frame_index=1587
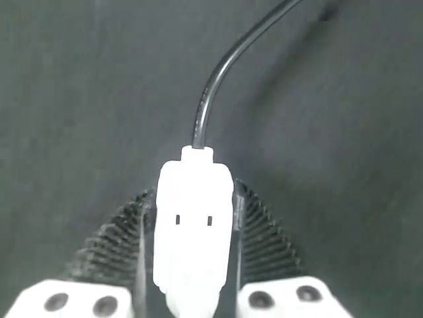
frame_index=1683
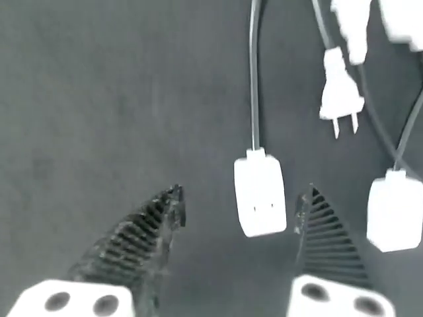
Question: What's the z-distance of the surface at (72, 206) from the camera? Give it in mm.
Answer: approx. 213 millimeters

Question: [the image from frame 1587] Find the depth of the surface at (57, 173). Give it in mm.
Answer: approx. 163 millimeters

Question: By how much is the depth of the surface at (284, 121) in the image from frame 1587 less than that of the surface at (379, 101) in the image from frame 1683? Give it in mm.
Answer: 32 millimeters

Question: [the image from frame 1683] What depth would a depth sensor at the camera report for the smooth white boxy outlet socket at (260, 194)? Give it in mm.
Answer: approx. 208 millimeters

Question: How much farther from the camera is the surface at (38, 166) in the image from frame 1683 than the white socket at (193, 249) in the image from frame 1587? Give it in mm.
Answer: 89 millimeters

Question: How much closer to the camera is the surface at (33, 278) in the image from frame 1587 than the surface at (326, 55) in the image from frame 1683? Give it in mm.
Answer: 29 millimeters

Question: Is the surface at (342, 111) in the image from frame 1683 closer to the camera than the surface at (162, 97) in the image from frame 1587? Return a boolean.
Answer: false

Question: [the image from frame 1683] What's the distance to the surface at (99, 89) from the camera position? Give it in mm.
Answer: approx. 189 millimeters

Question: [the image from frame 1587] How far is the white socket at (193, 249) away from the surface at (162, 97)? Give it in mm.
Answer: approx. 89 millimeters

